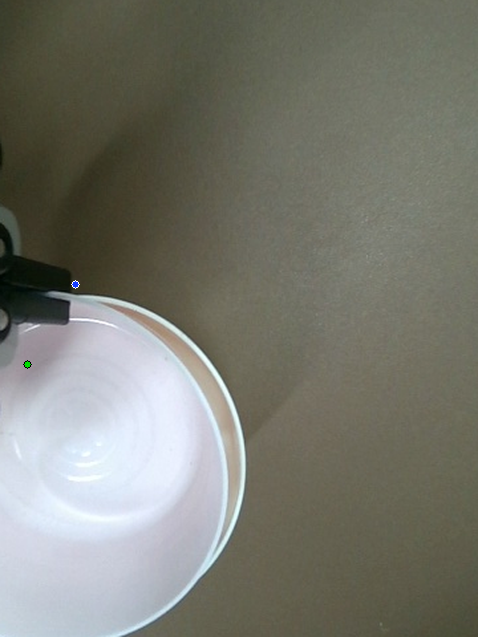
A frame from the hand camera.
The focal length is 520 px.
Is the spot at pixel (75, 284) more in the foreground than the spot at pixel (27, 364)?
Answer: No.
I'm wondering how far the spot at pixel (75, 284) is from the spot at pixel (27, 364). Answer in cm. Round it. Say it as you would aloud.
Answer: Five centimetres.
